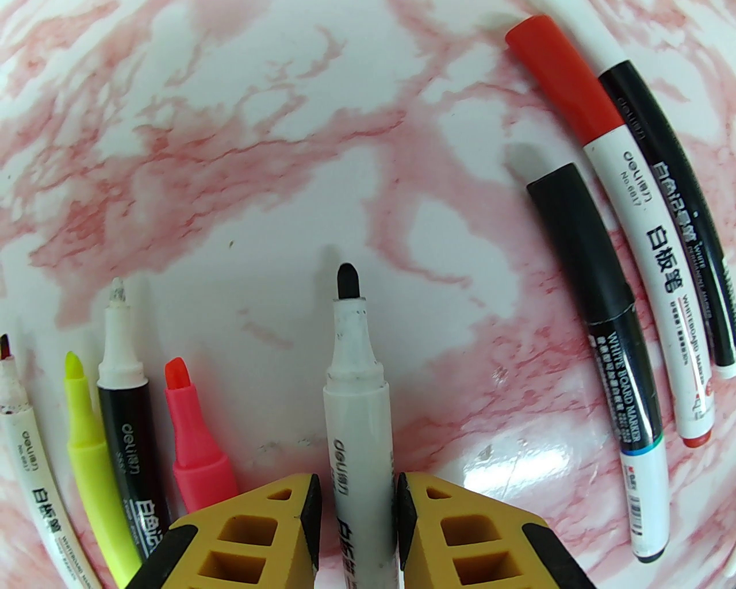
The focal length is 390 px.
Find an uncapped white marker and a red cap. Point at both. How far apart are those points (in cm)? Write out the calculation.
Uncapped white marker: pixel (354, 402), depth ≈ 7.8 cm
Red cap: pixel (566, 86), depth ≈ 7.9 cm
Offset across the image ≈ 9.5 cm
Depth offset = 7.9 - 7.8 = 0.1 cm
Distance = √(offset across the image² + depth offset²) = √(9.5² + 0.1²) = 9.5 cm
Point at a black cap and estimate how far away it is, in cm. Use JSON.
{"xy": [574, 230], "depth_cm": 7.9}
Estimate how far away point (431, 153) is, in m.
0.091
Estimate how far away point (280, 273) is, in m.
0.091
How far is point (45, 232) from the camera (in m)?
0.091
